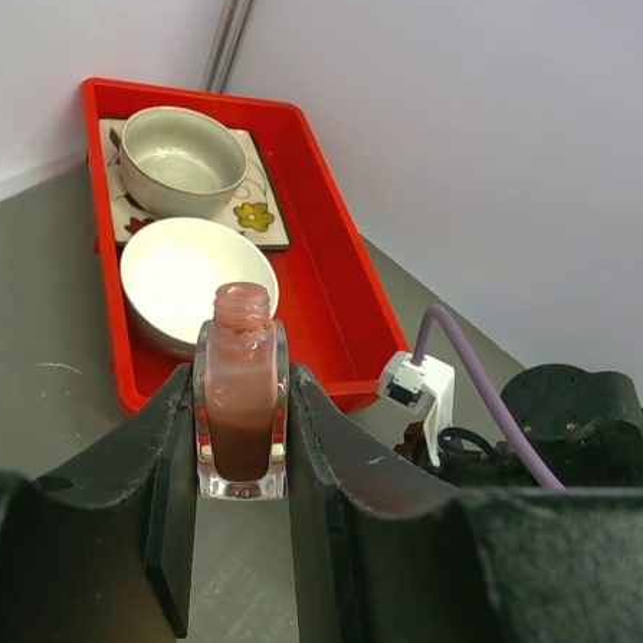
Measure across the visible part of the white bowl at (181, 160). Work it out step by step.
Actual span ~ 14.7 cm
Opposite edges: (119, 160), (246, 164)
Span in the image = sqrt((246 - 119)**2 + (164 - 160)**2) = 127 px
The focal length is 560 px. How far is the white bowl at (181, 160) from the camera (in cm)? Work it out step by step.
Depth = focal length * actual span / span in the image = 560 * 14.7 / 127 = 64.8 cm
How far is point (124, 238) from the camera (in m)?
0.600
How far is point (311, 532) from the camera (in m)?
0.082
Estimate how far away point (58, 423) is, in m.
0.495
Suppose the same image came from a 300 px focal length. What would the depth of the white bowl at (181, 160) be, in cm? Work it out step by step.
Depth = focal length * actual span / span in the image = 300 * 14.7 / 127 = 34.7 cm
